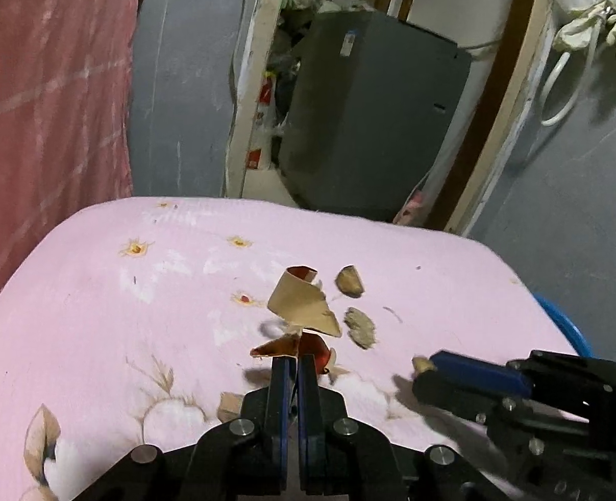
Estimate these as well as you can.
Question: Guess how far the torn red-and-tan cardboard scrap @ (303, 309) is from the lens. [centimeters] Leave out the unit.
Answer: 13

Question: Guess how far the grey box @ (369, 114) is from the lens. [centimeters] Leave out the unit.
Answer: 100

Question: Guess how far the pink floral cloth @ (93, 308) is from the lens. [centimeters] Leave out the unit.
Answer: 13

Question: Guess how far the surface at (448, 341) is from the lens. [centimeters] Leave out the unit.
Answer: 19

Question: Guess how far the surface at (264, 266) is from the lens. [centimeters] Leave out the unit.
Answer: 20

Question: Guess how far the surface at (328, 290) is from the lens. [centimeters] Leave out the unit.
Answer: 20

